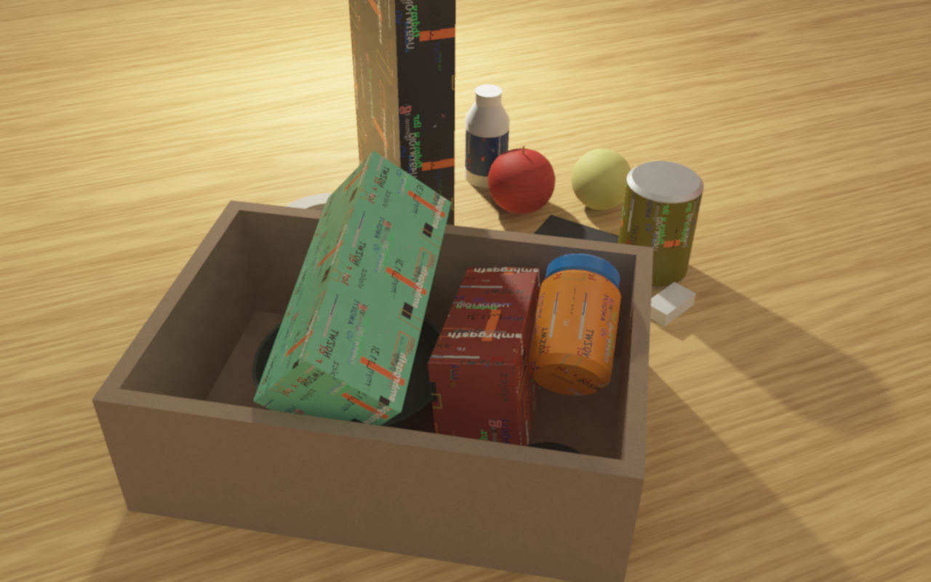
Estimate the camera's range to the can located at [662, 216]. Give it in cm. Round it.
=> About 90 cm
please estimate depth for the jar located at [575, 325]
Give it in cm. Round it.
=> About 71 cm
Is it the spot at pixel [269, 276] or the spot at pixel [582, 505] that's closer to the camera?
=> The spot at pixel [582, 505]
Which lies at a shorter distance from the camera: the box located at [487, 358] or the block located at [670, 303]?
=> The box
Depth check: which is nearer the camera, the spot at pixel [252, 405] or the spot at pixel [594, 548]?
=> The spot at pixel [594, 548]
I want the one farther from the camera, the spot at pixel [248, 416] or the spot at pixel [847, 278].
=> The spot at pixel [847, 278]
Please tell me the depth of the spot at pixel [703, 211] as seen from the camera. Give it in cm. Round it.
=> About 107 cm
